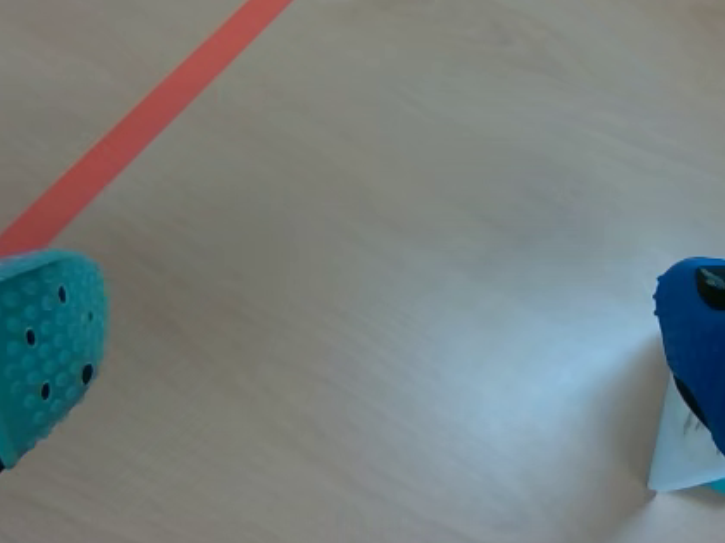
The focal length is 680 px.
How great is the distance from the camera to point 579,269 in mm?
334

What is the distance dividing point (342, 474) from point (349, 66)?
22.0cm

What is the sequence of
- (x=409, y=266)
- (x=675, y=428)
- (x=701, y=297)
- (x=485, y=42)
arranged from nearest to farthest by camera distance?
(x=701, y=297) → (x=675, y=428) → (x=409, y=266) → (x=485, y=42)

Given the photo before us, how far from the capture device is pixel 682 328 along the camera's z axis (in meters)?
0.098

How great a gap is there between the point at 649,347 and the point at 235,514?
0.671 ft

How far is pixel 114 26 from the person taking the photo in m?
0.383

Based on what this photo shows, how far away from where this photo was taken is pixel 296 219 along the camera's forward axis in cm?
33.7

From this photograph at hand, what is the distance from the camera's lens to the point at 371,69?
1.246 feet

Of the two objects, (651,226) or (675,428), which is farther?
(651,226)

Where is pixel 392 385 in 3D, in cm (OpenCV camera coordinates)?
(1.4, 5.1, 30.5)

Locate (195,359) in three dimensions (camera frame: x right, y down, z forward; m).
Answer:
(-0.072, 0.038, 0.305)

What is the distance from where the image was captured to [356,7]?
1.307 feet

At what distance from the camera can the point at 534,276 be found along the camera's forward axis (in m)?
0.331

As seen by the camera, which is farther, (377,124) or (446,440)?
(377,124)

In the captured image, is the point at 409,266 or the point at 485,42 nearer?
the point at 409,266

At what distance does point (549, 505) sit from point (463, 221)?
0.142m

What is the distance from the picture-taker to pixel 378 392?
30.3 centimetres

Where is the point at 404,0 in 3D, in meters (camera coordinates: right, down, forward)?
(0.026, -0.163, 0.404)

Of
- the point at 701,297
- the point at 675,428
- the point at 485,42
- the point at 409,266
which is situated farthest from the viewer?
the point at 485,42

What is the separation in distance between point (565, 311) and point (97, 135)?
248mm

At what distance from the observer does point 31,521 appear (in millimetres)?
276

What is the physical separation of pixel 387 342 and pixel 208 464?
0.302 feet

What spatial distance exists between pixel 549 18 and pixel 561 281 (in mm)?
180
